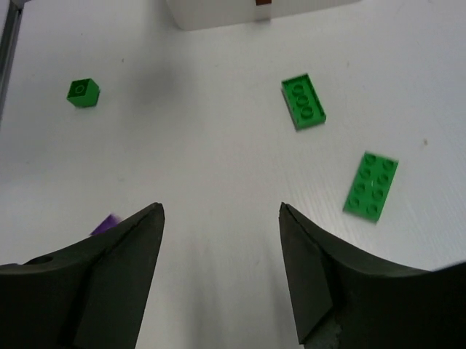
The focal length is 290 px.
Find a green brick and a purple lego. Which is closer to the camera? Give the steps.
Green brick: at (368, 194), depth ~ 26.3 cm
Purple lego: at (107, 222), depth ~ 29.8 cm
Compare the depths: 26.3 < 29.8
Closer to the camera: green brick
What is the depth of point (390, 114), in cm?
29.7
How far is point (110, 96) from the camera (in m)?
0.402
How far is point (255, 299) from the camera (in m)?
0.258
